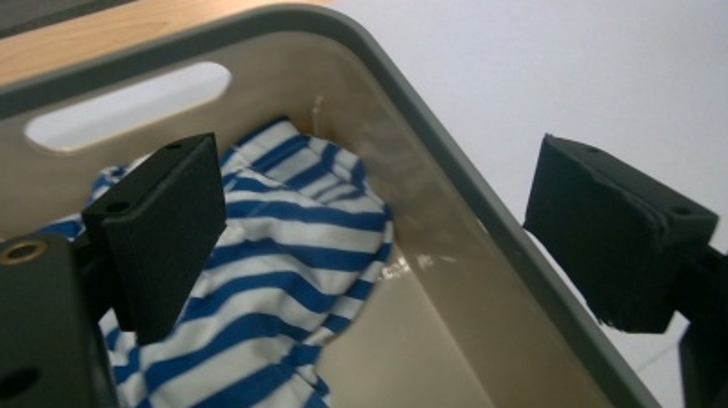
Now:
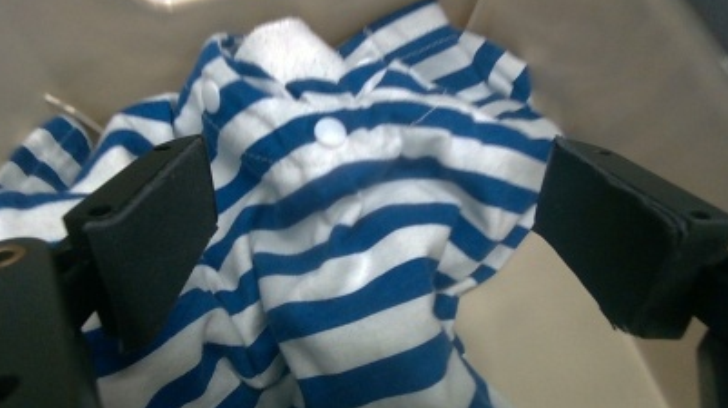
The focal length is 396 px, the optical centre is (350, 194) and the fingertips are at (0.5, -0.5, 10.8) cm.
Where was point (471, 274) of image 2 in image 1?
[322, 324]
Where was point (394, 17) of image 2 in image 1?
[253, 134]
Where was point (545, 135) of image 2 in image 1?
[366, 209]
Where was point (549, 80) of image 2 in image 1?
[378, 166]
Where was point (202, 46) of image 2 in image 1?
[94, 178]
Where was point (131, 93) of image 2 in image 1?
[41, 218]
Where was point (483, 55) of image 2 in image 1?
[327, 153]
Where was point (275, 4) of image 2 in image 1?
[158, 140]
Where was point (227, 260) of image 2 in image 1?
[118, 342]
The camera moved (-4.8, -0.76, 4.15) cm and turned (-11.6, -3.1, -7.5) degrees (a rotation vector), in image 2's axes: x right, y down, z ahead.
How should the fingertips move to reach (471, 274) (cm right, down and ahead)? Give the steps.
Match in image 1: (322, 324)
Lens distortion: small
With the camera's turn undone = (322, 324) rotated by (11.6, 3.1, 7.5) degrees = (333, 236)
Shift in x = 333 − 471 = -138 px
Pixels from centre = 333 − 350 = -17 px
Depth = (focal length × move right − pixels from centre × move ahead) / shift = (396 × (-4.8) − (-17) × 4.15) / (-138) = (-1900.8 − (-70.55)) / (-138) = -1830.25 / (-138) = 13.3 cm
Right of the camera = (x − centre x) × depth / focal length = (471 − 350) × 13.3 / 396 = 4.1 cm
Down from the camera = (y − centre y) × depth / focal length = (274 − 194) × 13.3 / 396 = 2.7 cm
From the fingertips = (right, down, depth) − fingertips = (4.1, 2.7, 13.3) − (0.5, -0.5, 10.8) = (3.6, 3.2, 2.5) cm
Would closing now pinch that exact spot? no
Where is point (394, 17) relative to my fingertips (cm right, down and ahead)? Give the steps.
Match in image 1: (253, 134)
Lens distortion: small
With the camera's turn undone = (253, 134) rotated by (11.6, 3.1, 7.5) degrees = (285, 38)
Shift in x = 285 − 394 = -109 px
Pixels from centre = 285 − 350 = -65 px
Depth = (focal length × move right − pixels from centre × move ahead) / shift = (396 × (-4.8) − (-65) × 4.15) / (-109) = (-1900.8 − (-269.75)) / (-109) = -1631.05 / (-109) = 15.0 cm
Right of the camera = (x − centre x) × depth / focal length = (394 − 350) × 15.0 / 396 = 1.7 cm
Down from the camera = (y − centre y) × depth / focal length = (17 − 194) × 15.0 / 396 = -6.7 cm
From the fingertips = (right, down, depth) − fingertips = (1.7, -6.7, 15.0) − (0.5, -0.5, 10.8) = (1.2, -6.2, 4.2) cm
Would closing now pinch that exact spot? no
